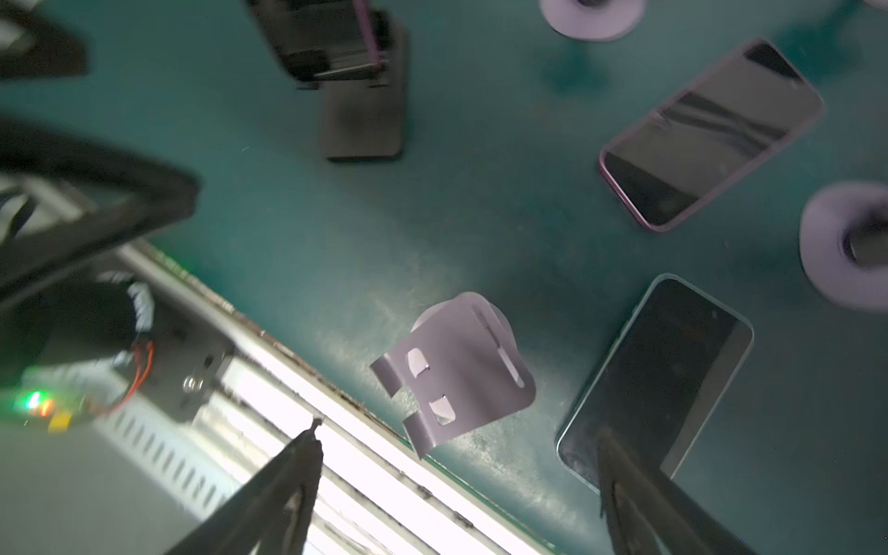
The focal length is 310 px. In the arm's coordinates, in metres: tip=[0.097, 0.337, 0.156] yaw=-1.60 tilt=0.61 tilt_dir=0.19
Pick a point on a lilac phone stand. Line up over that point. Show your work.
Lilac phone stand: at (584, 20)
Spot straight below the gripper: (474, 391)
Error right in the picture ≈ 0.085 m
Error up in the picture ≈ 0.261 m
Picture right, in the arm's axes = (cos(yaw), sin(yaw)) = (cos(-1.60), sin(-1.60)) = (-0.029, -1.000)
Picture up, in the arm's axes = (-sin(yaw), cos(yaw)) = (1.000, -0.029)
Move = error right × picture right + error up × picture up = 0.085 × (-0.029, -1.000) + 0.261 × (1.000, -0.029) = (0.259, -0.093) m
Target = tip + move = (0.097, 0.337) + (0.259, -0.093) = (0.356, 0.244) m
Length of the move = √(0.259² + (-0.093)²) = 0.275 m
Lined up before moving (within 0.02 m)? 0.275 ≥ 0.02, so no
